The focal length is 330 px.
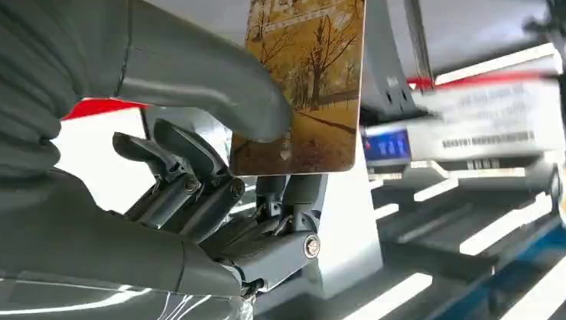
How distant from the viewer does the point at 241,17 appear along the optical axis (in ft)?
8.80

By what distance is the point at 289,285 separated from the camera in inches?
160.45

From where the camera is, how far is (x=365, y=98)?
4.491 ft

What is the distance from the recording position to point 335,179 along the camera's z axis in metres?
4.04

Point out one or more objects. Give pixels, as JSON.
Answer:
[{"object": "card", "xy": [301, 85]}]
